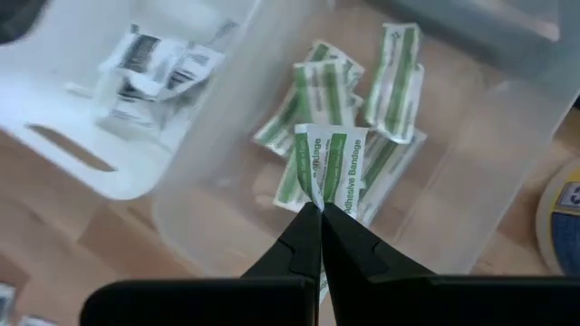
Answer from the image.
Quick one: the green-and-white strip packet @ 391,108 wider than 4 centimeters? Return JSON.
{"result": false}

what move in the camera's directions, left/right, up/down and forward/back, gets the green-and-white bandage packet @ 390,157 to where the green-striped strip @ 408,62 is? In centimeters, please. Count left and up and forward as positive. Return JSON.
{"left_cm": -1.4, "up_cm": 6.3, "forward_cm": 0.6}

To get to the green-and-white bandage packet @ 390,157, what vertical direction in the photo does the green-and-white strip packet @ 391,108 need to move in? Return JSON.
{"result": "down"}

